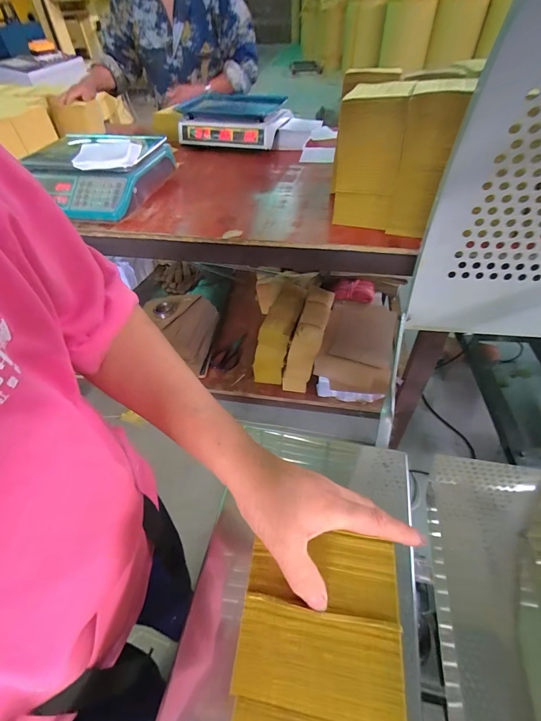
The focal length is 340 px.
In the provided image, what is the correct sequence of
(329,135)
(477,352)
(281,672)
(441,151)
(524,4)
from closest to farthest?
(281,672), (524,4), (441,151), (329,135), (477,352)

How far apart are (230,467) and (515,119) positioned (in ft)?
1.521

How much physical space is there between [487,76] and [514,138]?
3.55 inches

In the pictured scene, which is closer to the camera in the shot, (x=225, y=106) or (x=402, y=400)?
(x=402, y=400)

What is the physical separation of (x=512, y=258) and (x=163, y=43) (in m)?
1.297

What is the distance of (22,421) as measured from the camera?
0.178 m

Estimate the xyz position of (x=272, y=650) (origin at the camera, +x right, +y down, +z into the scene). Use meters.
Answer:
(0.002, 0.209, 0.247)

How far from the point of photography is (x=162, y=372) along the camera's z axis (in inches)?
11.86

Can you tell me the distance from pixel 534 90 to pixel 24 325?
0.498 meters

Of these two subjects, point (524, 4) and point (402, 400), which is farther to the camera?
point (402, 400)

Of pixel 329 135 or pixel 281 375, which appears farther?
pixel 329 135

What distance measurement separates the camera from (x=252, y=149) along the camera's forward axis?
1.041m

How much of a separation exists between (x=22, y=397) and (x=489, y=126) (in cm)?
50.2

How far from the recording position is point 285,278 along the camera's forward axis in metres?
1.193

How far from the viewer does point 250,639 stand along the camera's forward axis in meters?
0.251

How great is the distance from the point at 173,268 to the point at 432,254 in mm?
1212

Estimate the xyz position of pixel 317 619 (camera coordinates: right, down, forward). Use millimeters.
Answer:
(35, 194, 256)

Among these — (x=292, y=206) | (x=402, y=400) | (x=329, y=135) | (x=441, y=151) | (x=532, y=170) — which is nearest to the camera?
(x=532, y=170)

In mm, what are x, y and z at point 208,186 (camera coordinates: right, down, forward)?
(-167, -471, 929)

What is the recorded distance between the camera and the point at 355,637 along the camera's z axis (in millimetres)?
249

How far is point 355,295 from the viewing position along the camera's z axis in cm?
110.6

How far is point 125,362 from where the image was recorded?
0.995 ft

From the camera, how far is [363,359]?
92.2 cm
